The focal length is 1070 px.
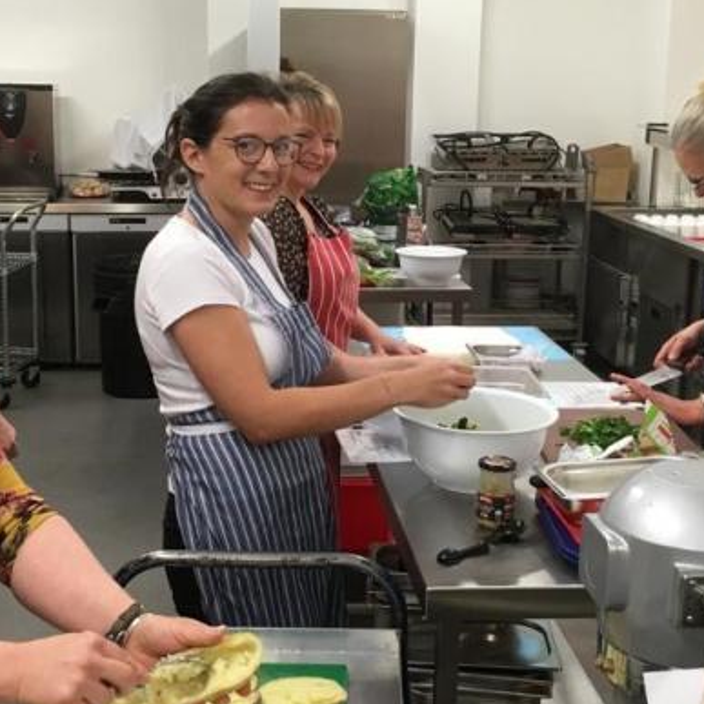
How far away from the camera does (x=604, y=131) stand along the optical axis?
21.3ft

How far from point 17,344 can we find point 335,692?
4.96 metres

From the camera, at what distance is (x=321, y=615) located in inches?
79.8

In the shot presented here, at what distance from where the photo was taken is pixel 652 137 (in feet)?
19.6

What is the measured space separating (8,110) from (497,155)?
2.80 m

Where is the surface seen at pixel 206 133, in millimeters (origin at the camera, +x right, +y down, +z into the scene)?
(-260, -390, 1897)

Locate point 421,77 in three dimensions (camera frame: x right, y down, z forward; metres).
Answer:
(0.40, -1.61, 6.23)

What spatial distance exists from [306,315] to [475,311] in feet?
14.1

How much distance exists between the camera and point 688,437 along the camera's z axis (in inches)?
87.1

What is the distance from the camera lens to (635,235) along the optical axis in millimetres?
5574

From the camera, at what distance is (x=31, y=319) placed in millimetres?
5886

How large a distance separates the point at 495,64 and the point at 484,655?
4961 mm

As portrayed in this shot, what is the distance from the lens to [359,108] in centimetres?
624

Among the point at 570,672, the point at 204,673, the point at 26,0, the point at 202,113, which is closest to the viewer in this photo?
the point at 204,673

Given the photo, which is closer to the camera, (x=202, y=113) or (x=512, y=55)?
(x=202, y=113)

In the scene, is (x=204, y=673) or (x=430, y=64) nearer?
(x=204, y=673)

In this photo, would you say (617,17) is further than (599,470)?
Yes

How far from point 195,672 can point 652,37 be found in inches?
226

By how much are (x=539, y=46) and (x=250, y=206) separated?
193 inches

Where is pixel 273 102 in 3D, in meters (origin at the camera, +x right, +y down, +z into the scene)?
(-0.14, -0.45, 1.92)

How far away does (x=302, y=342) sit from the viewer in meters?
1.97

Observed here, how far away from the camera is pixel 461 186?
19.0 feet

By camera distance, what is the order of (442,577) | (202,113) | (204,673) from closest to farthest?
(204,673), (442,577), (202,113)
